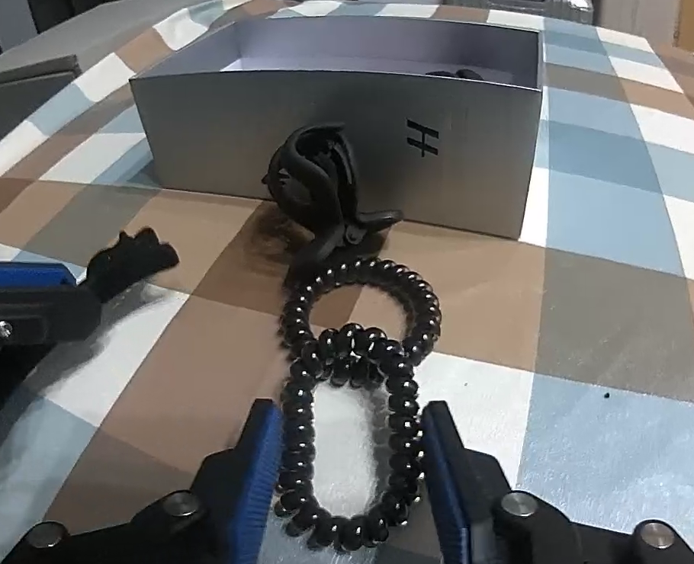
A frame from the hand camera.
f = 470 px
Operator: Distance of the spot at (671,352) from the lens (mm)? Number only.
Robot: 135
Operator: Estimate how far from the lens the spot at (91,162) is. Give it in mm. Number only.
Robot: 277
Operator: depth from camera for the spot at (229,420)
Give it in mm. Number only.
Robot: 135
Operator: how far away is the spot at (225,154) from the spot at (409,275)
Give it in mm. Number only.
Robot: 105
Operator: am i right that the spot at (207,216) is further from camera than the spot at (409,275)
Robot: Yes
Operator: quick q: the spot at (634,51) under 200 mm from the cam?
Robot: No
